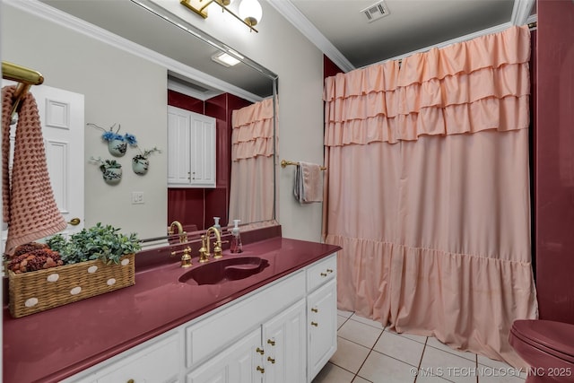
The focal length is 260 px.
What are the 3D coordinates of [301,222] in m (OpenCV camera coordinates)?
(0.12, 0.26, 2.20)

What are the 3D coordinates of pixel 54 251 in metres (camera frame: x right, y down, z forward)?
(-0.75, 0.19, 0.86)

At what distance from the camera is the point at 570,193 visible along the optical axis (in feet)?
4.75

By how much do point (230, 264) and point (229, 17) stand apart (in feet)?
4.60

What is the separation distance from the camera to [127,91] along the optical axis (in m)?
1.10

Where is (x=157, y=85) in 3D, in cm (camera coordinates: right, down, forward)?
(-60, -49, 122)

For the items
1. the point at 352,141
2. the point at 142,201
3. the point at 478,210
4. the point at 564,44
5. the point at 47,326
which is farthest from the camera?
the point at 352,141

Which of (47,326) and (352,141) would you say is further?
(352,141)

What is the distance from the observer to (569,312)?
1.50 m

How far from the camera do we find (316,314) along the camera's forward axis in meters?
1.43

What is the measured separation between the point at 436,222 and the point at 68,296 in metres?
2.15

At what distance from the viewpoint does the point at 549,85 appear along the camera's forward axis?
58.1 inches

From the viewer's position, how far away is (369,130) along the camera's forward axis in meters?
2.24

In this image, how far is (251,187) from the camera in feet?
5.73

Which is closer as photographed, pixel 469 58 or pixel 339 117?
pixel 469 58

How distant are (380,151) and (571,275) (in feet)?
4.45

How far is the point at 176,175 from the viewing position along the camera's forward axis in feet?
4.25

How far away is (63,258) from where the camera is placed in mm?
854

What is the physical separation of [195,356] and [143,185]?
28.9 inches

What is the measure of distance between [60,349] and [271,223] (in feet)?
4.44

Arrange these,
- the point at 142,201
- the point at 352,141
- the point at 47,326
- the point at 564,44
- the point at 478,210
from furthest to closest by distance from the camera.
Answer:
1. the point at 352,141
2. the point at 478,210
3. the point at 564,44
4. the point at 142,201
5. the point at 47,326

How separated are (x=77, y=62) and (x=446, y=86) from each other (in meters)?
2.15

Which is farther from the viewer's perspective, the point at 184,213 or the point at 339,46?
the point at 339,46
